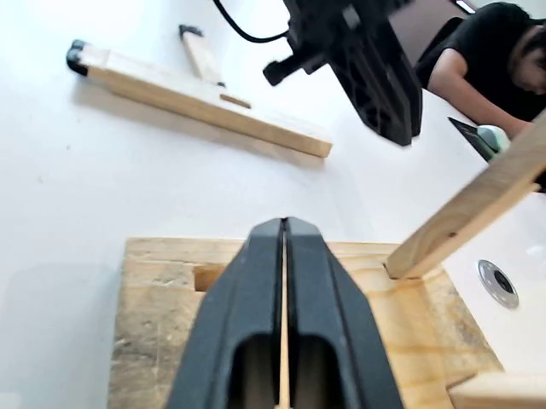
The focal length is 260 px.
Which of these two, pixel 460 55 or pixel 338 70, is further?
pixel 460 55

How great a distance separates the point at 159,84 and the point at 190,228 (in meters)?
0.133

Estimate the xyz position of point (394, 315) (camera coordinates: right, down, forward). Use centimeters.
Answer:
(7.8, 6.5, 17.0)

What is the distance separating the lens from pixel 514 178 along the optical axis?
13.6cm

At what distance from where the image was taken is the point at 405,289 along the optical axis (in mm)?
189

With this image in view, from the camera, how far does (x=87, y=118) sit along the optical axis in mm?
190

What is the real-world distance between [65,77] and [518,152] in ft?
1.024

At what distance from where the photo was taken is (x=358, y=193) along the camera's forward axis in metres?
0.283

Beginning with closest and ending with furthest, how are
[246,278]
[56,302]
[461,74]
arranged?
[246,278] < [56,302] < [461,74]

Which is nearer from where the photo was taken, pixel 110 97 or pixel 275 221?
pixel 275 221

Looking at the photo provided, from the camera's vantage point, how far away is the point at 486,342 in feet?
0.618

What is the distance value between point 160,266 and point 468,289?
288 mm

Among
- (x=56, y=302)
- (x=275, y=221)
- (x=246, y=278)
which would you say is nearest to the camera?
(x=246, y=278)

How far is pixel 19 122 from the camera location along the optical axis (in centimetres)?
16.5

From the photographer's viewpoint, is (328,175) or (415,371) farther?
(328,175)

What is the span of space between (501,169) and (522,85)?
39.50 inches

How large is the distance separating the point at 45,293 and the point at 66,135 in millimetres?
111

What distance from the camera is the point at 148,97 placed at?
21.8cm

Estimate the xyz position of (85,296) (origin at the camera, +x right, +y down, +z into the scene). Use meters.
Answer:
(-0.093, 0.039, 0.127)

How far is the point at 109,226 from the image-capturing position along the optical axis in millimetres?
152

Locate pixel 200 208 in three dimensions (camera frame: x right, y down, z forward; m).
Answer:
(-0.055, -0.007, 0.185)

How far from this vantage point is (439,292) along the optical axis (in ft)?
0.662

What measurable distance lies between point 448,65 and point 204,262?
40.06 inches
